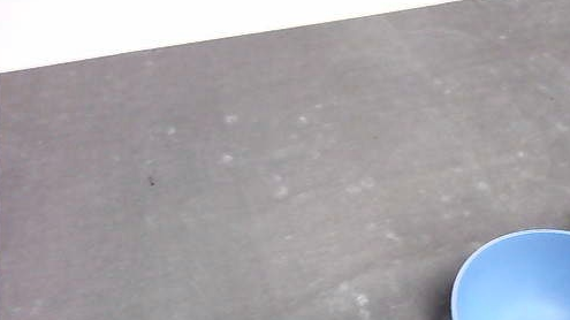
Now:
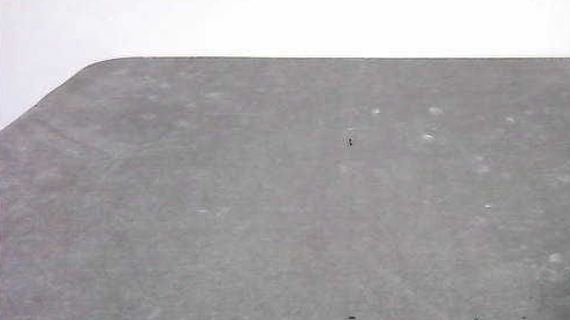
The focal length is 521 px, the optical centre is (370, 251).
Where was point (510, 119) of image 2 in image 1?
[303, 118]
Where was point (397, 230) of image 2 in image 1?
[210, 287]
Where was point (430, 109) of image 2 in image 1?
[226, 119]
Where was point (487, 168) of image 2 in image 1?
[285, 190]
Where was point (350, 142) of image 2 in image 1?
[151, 181]
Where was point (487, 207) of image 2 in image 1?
[287, 239]
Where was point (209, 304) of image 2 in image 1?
out of view
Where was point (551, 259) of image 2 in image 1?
[341, 288]
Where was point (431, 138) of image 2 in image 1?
[230, 160]
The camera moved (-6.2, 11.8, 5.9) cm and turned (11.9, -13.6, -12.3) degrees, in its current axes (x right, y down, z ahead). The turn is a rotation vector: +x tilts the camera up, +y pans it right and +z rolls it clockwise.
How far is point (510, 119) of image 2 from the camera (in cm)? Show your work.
In image 1: (303, 118)
Lens distortion: small
With the camera's turn undone = (303, 118) rotated by (-11.9, 13.6, 12.3) degrees = (445, 231)
Shift in y = 231 − 119 = 112 px
Pixels from centre = 231 − 251 = -20 px
Depth = (focal length × move down − pixels from centre × move ahead) ÷ shift = (521 × 11.8 − (-20) × 5.9) ÷ 112 = (6147.8 − (-118)) ÷ 112 = 6265.8 ÷ 112 = 55.9 cm
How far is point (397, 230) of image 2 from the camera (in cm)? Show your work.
In image 1: (210, 287)
Lens distortion: small
With the camera's turn undone = (210, 287) rotated by (-11.9, 13.6, 12.3) degrees = (320, 373)
Shift in y = 373 − 230 = 143 px
Pixels from centre = 373 − 251 = 122 px
Depth = (focal length × move down − pixels from centre × move ahead) ÷ shift = (521 × 11.8 − 122 × 5.9) ÷ 143 = (6147.8 − 719.8) ÷ 143 = 5428 ÷ 143 = 38.0 cm
